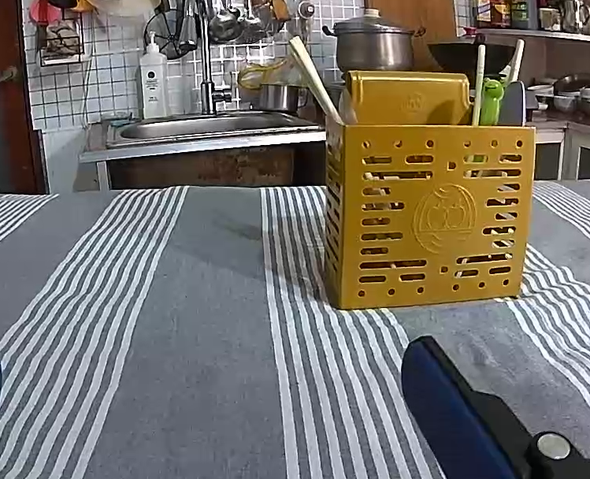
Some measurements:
lens-to-pixel (x=542, y=159) distance = 147 cm
camera depth of pixel (x=104, y=363) = 27 cm
pixel (x=184, y=120) camera depth = 143 cm
pixel (x=108, y=33) camera range = 139 cm
pixel (x=397, y=353) depth from viewpoint = 29 cm
pixel (x=555, y=27) distance from viewpoint = 165 cm
pixel (x=469, y=240) camera distance = 34 cm
pixel (x=397, y=353) distance from pixel (x=104, y=363) = 18 cm
